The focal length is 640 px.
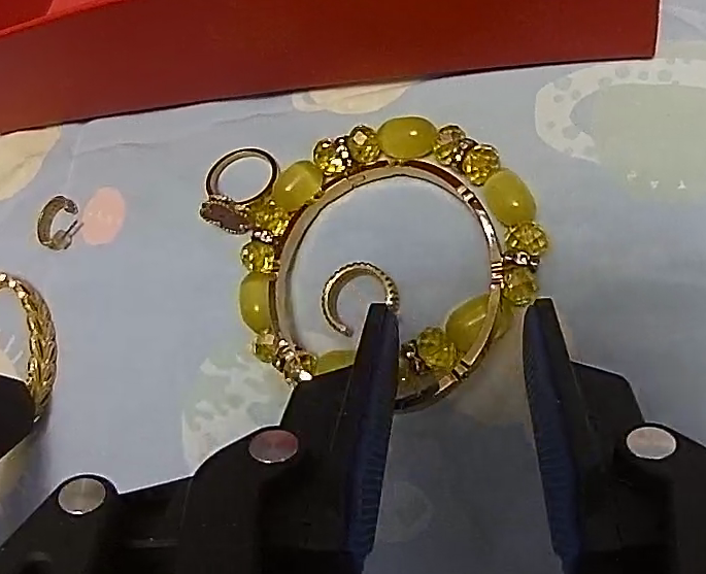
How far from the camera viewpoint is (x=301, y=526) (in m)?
0.075

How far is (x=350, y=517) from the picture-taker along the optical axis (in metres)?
0.077

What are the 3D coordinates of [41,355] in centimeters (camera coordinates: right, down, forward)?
(-9.7, 2.4, 18.2)

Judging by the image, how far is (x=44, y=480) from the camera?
170mm

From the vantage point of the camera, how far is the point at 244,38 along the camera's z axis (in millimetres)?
150

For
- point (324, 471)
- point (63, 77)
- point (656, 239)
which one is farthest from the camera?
point (63, 77)

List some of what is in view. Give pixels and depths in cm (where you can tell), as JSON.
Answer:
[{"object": "yellow bead bracelet", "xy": [408, 139]}, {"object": "red stone", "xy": [238, 184], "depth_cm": 17.2}, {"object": "small hoop earring", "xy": [355, 284]}]

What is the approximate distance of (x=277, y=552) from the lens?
0.238 feet

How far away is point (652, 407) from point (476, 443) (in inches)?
1.45

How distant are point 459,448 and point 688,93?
0.098 meters

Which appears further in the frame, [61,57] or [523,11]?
[61,57]

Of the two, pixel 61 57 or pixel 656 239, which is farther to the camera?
pixel 61 57

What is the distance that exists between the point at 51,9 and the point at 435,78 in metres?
0.191

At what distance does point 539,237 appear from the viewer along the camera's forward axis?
135 mm

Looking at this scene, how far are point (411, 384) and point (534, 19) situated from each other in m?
0.086

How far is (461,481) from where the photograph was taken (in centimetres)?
12.9

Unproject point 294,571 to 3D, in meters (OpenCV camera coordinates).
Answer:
(-0.008, 0.035, 0.074)

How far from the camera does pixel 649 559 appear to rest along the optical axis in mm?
66
